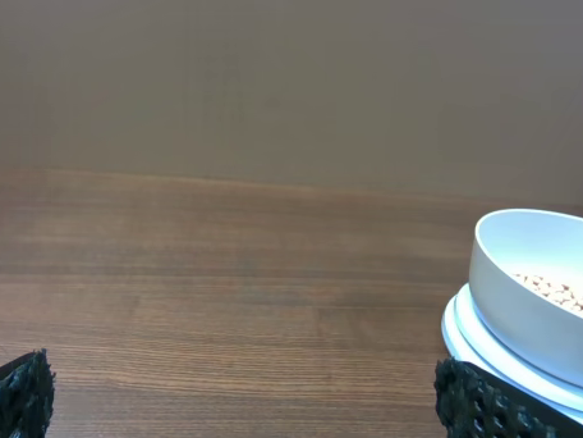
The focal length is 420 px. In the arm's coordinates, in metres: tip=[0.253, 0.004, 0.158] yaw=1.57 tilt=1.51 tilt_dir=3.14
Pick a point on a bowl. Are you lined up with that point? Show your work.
Bowl: pixel (563, 247)
Where the gripper would land, going straight down: below the image
Offset right in the image: about 0.280 m
Offset up in the image: about 0.243 m
Image right, in the arm's axes = (cos(yaw), sin(yaw)) = (cos(1.57), sin(1.57)) = (0.001, 1.000)
Image up, in the arm's axes = (-sin(yaw), cos(yaw)) = (-1.000, 0.001)
Move = offset right * image right + offset up * image up = 0.280 * (0.001, 1.000) + 0.243 * (-1.000, 0.001) = (-0.243, 0.280) m
Goal = tip + move = (0.253, 0.004) + (-0.243, 0.280) = (0.010, 0.284) m
Distance to move = sqrt((-0.243)^2 + 0.280^2) = 0.371 m
Lined up (within 0.02 m)? 0.371 >= 0.02, so no
